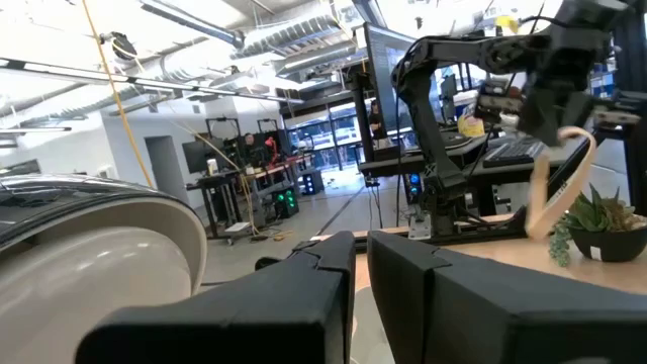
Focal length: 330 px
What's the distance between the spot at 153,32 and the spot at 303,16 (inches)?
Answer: 74.4 inches.
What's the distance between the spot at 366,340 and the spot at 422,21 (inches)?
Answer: 188.3 inches.
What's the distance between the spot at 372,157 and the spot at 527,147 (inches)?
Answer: 23.1 inches.
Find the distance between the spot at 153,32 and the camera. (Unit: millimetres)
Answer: 4042 millimetres.
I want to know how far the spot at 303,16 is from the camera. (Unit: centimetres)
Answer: 399.2 centimetres.
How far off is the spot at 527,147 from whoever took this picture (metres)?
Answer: 1.198 metres.
